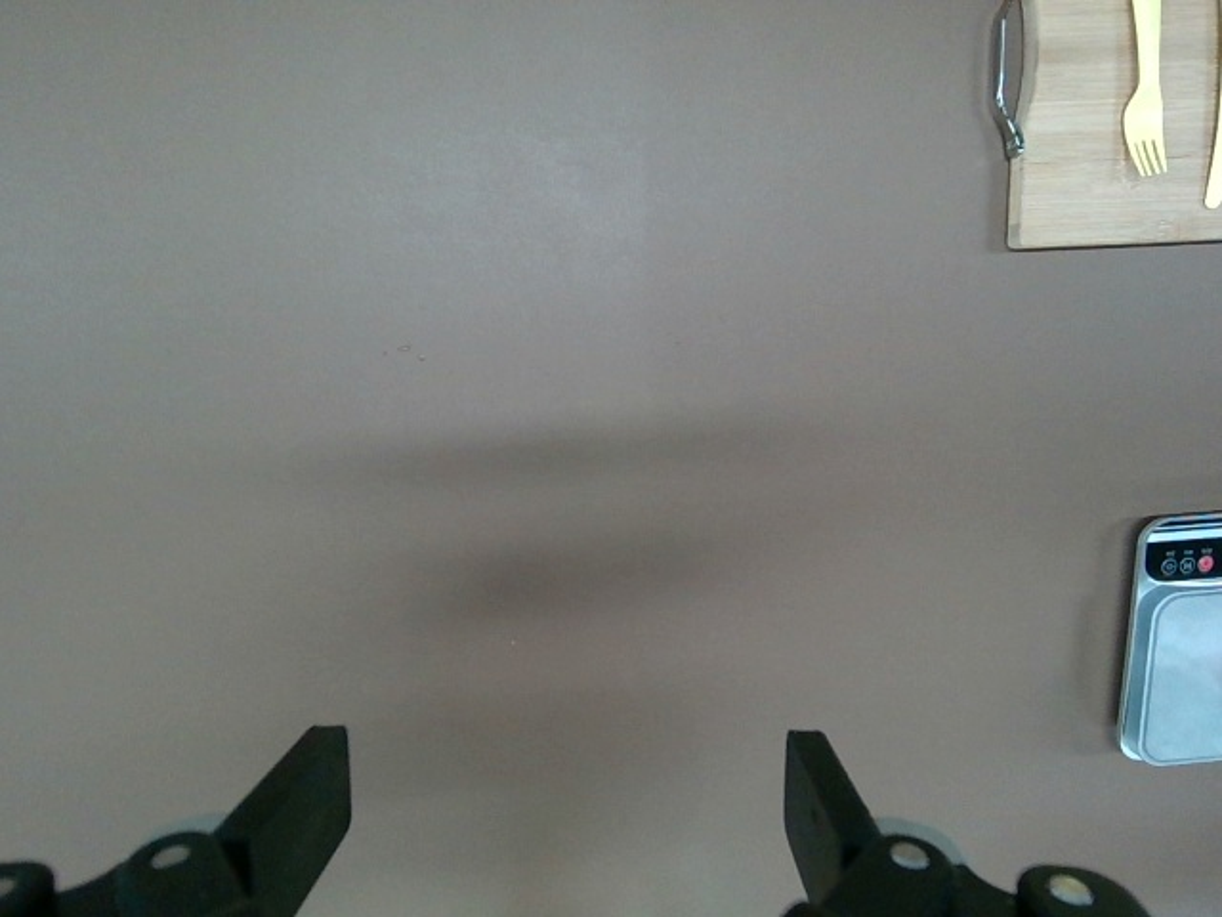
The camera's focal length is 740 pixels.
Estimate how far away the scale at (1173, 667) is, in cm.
59.1
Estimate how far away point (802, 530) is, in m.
0.543
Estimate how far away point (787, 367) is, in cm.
51.6
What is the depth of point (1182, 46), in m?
0.481
